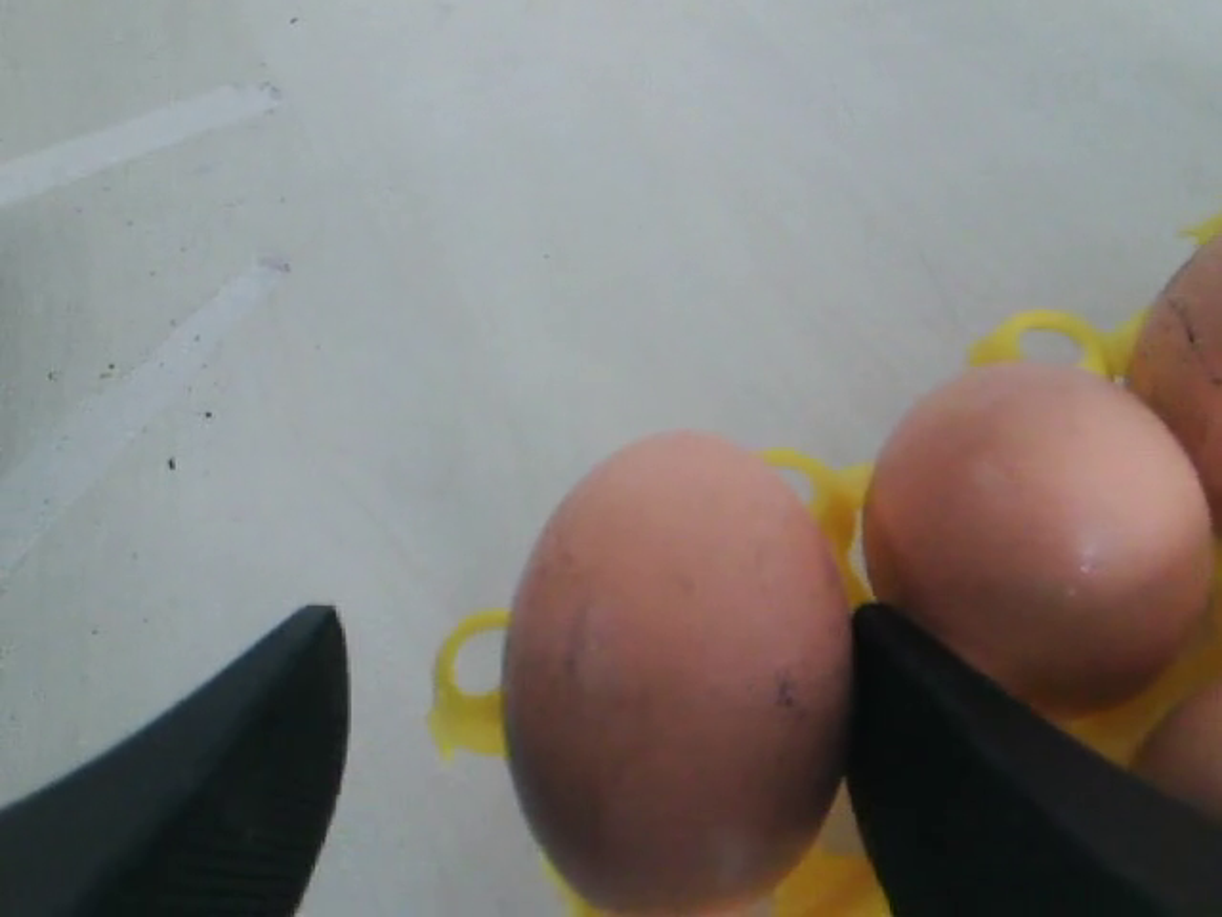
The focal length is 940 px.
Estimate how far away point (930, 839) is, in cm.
9.7
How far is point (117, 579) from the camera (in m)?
0.191
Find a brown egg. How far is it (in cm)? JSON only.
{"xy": [676, 679], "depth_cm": 9.3}
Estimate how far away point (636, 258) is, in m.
0.230
